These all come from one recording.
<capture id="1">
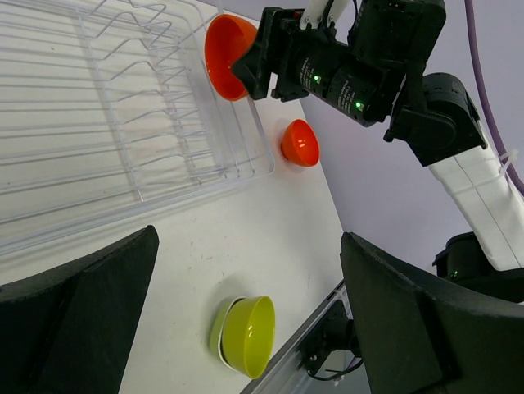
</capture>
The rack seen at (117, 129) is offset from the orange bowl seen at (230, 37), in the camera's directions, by 159 millimetres to the left, 122 millimetres down and 12 millimetres forward.
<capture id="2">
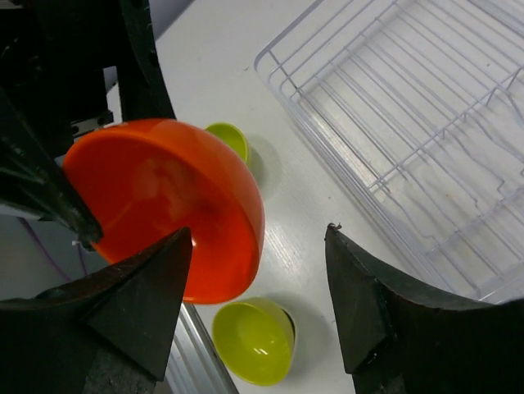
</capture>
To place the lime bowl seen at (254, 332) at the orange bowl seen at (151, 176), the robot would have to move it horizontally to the left in the image.
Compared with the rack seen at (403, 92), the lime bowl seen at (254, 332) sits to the left in the photo.
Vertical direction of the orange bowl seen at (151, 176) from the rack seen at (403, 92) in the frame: down
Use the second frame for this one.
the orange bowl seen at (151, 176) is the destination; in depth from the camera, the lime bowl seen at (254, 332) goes closer
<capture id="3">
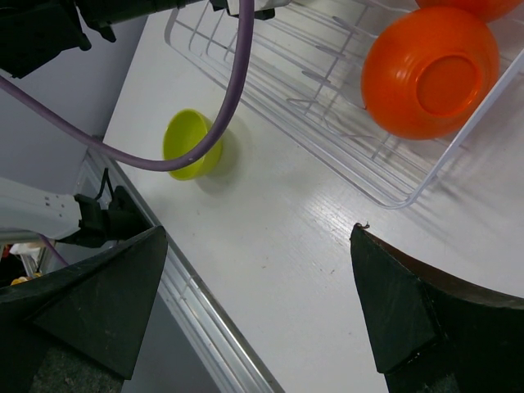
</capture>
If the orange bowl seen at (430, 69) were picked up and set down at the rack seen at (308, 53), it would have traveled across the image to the left.
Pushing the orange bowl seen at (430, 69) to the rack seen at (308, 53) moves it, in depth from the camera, farther
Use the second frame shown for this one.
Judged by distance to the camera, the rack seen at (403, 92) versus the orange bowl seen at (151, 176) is farther.
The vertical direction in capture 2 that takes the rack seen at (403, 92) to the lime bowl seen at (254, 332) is down.
